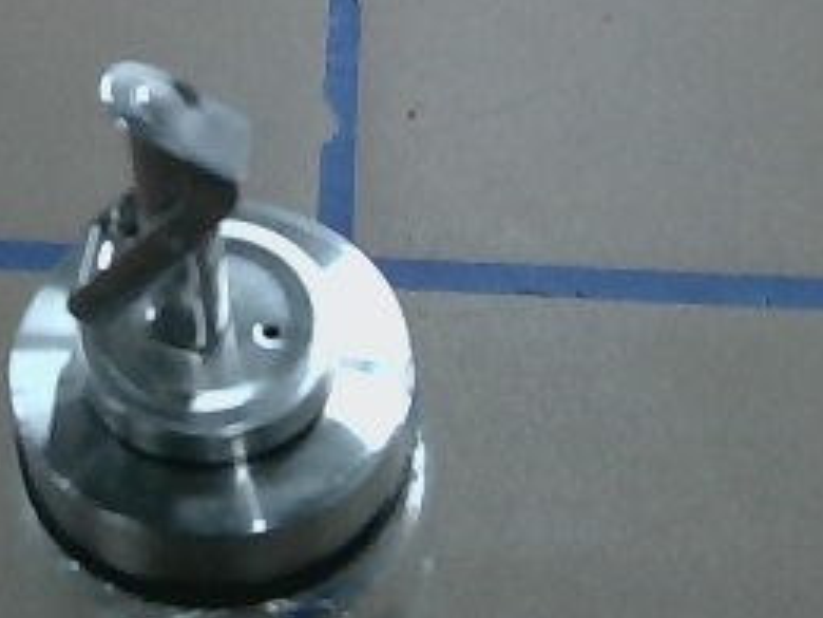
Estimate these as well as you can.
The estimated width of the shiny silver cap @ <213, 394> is 51 mm.
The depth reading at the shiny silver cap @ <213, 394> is 173 mm.
